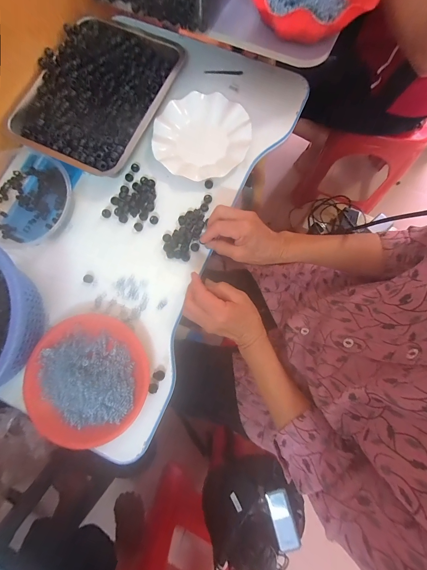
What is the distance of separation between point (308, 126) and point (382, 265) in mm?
636

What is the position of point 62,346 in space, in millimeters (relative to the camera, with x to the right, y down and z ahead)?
(-247, 100, 419)

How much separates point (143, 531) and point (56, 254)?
0.84 meters

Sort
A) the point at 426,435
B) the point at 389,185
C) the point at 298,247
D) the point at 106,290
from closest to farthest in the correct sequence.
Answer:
the point at 426,435, the point at 298,247, the point at 106,290, the point at 389,185

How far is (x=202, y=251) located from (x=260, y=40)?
38.6 cm

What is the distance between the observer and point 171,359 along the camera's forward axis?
16.75 inches

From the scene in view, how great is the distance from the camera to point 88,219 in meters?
0.47

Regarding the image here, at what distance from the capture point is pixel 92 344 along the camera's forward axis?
422 mm

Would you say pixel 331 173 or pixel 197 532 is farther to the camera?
pixel 331 173

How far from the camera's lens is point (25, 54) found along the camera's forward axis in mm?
480

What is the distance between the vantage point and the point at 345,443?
0.33m

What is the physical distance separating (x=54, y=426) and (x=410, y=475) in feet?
1.48

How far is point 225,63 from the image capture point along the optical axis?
0.50 metres

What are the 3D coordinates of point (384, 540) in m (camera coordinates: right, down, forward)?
(0.152, 0.225, 0.223)

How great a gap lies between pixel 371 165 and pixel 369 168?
0.02 m

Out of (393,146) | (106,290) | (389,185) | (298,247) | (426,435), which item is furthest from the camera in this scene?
(389,185)

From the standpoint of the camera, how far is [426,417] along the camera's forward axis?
0.21 m

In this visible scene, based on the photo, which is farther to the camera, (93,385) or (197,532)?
(197,532)

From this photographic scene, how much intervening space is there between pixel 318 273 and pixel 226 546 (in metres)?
0.67

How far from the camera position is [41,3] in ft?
1.47

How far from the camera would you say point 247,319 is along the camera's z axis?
375 mm

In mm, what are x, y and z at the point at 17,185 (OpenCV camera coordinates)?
(-374, -191, 481)
